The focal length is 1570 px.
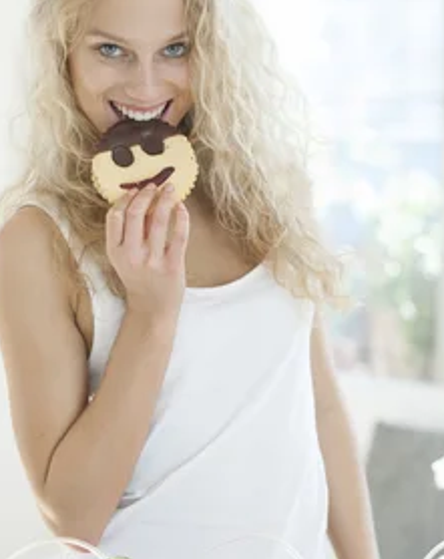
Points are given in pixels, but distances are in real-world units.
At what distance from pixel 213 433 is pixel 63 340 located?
0.58ft

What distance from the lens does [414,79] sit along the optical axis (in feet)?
15.1

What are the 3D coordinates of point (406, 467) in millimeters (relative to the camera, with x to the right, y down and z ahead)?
(429, 436, 3627)

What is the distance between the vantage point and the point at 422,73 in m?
4.59

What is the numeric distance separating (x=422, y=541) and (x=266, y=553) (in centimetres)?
204

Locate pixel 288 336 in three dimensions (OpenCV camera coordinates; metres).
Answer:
(0.07, 0.06, 1.60)

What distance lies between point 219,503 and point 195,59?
1.45ft

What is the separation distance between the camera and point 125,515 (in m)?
1.55

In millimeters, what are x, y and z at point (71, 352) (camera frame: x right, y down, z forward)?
(-146, 71, 1521)

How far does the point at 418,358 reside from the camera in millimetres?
4631

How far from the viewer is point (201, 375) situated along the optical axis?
1.56m

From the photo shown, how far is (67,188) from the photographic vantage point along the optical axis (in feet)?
5.25

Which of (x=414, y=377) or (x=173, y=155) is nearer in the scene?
(x=173, y=155)

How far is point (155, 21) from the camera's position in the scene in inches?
61.3

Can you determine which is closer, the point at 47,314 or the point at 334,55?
the point at 47,314

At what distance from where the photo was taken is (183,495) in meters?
1.54

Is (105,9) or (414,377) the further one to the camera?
(414,377)

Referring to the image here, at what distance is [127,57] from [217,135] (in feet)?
0.43

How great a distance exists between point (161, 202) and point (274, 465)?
293mm

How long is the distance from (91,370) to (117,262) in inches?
6.2

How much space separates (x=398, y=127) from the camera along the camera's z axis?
4596 millimetres
